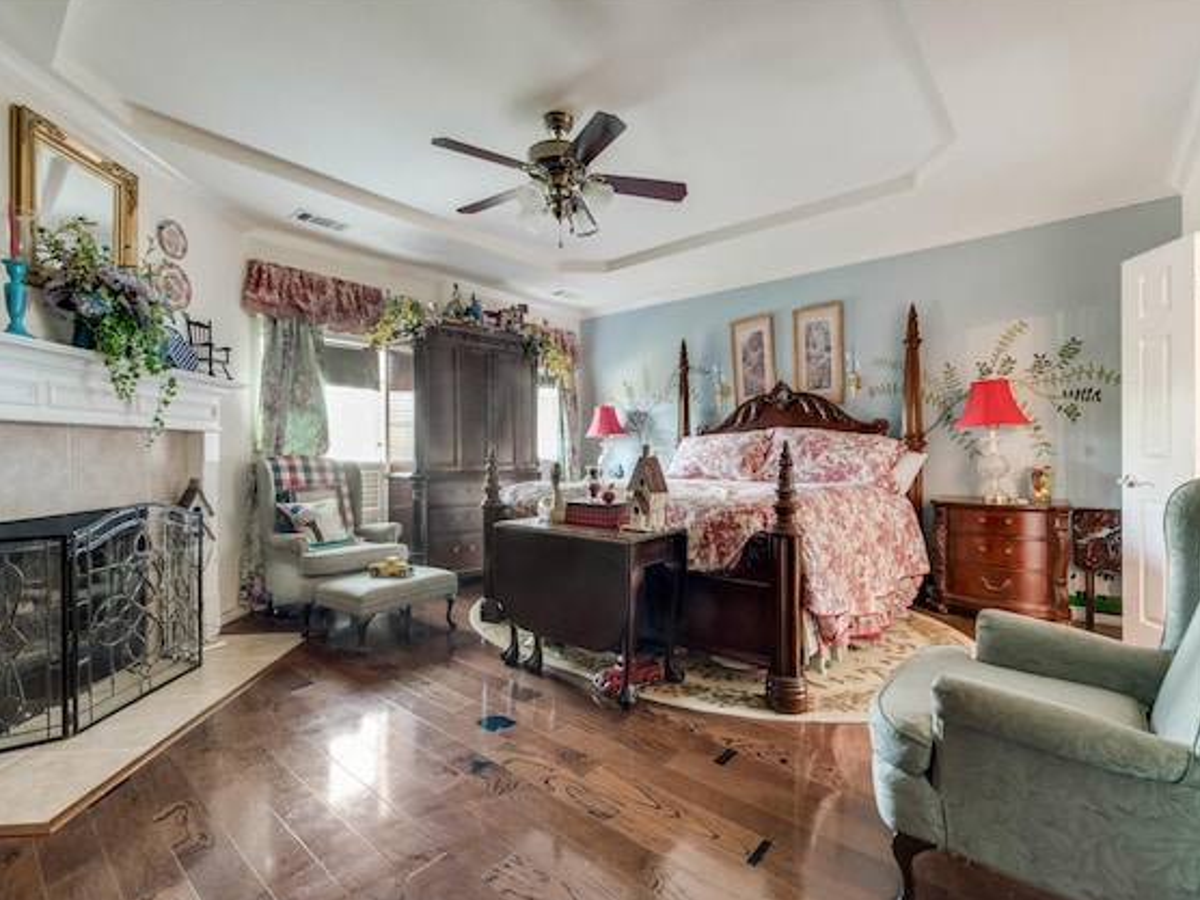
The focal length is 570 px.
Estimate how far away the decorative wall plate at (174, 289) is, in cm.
321.5
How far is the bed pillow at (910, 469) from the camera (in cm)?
393.8
